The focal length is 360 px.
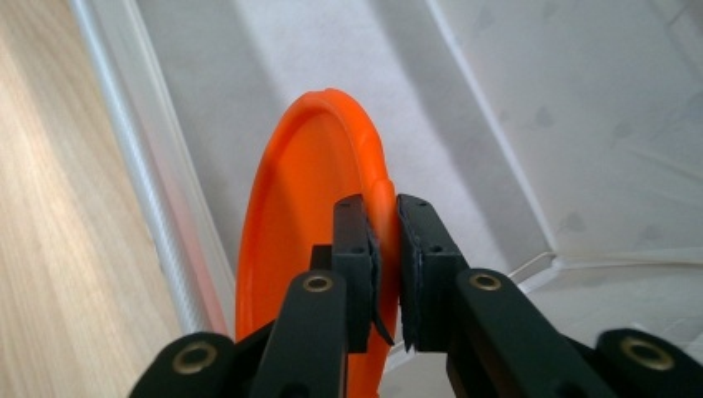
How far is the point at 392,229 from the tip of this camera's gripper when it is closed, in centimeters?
1.7

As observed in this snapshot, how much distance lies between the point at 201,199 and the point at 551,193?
0.965ft

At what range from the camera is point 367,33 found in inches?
13.32

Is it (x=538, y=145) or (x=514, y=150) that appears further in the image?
(x=514, y=150)

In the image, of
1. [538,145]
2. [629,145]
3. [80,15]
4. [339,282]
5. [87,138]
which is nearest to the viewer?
[339,282]

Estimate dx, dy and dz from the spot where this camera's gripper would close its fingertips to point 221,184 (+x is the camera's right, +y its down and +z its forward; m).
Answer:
(-0.111, -0.020, 0.172)

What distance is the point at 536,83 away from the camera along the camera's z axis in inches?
11.46

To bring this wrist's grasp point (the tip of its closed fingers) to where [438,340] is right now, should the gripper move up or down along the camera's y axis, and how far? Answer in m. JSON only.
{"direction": "down", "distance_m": 0.023}

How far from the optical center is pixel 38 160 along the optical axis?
26.1 cm

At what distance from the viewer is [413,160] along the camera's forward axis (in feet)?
1.059

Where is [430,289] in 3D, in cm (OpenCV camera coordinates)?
(1.7, 1.9, 7.8)

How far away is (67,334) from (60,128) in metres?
0.149

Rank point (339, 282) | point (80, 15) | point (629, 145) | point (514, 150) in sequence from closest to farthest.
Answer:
point (339, 282) → point (80, 15) → point (629, 145) → point (514, 150)

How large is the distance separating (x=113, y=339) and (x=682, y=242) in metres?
0.385

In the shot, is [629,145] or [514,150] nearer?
[629,145]

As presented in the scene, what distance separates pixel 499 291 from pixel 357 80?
28.9 cm

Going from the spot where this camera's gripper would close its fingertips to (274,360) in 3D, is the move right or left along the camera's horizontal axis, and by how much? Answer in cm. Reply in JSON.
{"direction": "left", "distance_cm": 2.0}

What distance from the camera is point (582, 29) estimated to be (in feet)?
0.801

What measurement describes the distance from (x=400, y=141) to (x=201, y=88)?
0.174m

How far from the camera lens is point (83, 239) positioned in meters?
0.256

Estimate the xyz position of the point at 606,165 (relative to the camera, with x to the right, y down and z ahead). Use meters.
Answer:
(0.189, -0.026, 0.263)

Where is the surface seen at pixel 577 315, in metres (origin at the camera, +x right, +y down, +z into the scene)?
(0.162, 0.082, 0.253)

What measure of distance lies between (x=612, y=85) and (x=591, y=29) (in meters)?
0.040

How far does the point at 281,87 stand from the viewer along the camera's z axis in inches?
12.22

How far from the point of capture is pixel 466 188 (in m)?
0.327

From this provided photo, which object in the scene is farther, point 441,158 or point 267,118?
point 441,158

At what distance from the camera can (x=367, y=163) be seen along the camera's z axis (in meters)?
0.110
